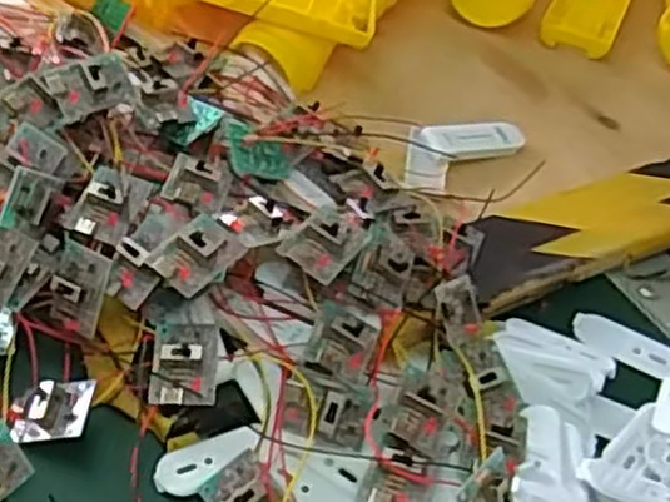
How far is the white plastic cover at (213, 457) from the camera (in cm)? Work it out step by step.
Opposite edges: (152, 478), (259, 442)
True size ≈ 4.4 cm
Size in pixels = √((259 − 152)² + (478 − 442)²) = 113 px
Focal length ≈ 940 px
Distance = focal length × true size ÷ size in pixels = 940 × 4.4 ÷ 113 = 36.6 cm
